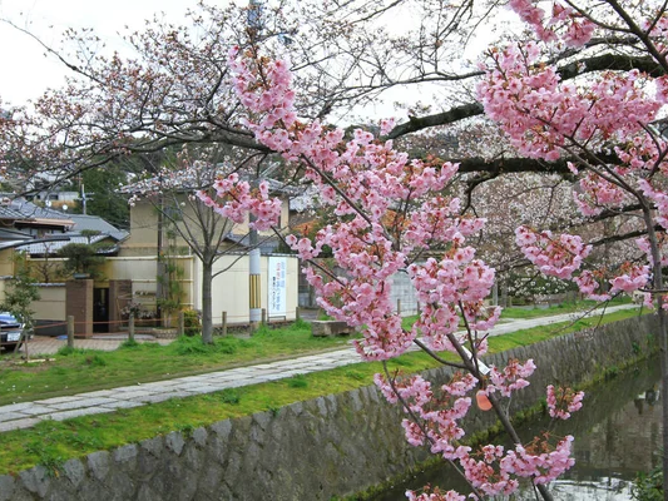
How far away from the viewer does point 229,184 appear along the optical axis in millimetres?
3894

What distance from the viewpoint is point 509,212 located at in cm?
1803

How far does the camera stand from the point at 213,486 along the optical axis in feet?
22.0

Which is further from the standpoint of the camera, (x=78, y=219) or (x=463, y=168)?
(x=78, y=219)

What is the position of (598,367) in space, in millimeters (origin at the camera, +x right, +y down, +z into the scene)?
(6919, 3066, 17874)

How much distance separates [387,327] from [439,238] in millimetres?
659

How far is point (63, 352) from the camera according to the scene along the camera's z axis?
469 inches

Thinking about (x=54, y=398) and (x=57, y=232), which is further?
(x=57, y=232)

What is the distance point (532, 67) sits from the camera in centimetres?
386

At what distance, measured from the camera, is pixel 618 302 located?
2908 cm

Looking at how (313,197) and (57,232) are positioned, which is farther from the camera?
(57,232)

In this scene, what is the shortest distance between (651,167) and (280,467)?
5091 millimetres

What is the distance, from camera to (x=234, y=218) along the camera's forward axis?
13.0 ft

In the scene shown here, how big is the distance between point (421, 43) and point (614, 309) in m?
20.3

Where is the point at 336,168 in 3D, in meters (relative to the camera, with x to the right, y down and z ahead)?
(0.02, -0.50, 4.21)

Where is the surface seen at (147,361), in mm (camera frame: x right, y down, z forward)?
(-3034, 1803, 11262)

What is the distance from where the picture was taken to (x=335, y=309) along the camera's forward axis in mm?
4020

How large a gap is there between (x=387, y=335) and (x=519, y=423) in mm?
9951

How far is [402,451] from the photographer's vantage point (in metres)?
9.54

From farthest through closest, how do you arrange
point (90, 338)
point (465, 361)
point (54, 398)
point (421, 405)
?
point (90, 338) > point (54, 398) > point (421, 405) > point (465, 361)

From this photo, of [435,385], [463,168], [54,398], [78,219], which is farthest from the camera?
[78,219]

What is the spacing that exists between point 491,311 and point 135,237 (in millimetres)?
19873

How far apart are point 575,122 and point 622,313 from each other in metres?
21.1
